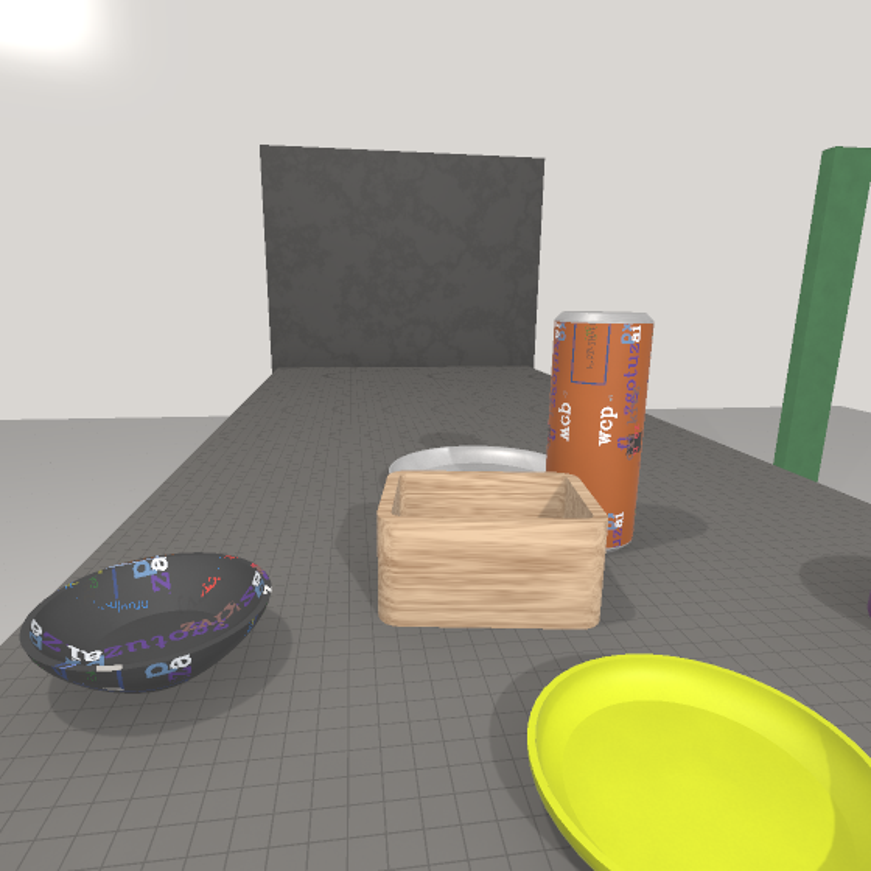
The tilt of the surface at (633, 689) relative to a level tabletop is 34 degrees.
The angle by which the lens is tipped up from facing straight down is 76 degrees.
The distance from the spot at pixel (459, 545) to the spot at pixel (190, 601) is 12.2 cm.
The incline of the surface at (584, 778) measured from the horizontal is 0 degrees.
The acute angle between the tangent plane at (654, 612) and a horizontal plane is 0 degrees.
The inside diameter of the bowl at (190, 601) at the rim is 8.1 cm.
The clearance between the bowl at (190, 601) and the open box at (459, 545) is 4.6 cm.
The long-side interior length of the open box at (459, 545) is 8.8 cm.
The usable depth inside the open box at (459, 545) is 4.3 cm.
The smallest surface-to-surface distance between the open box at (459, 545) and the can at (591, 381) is 0.9 cm.
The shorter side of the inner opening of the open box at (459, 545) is 6.1 cm.
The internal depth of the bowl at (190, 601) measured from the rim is 1.9 cm.
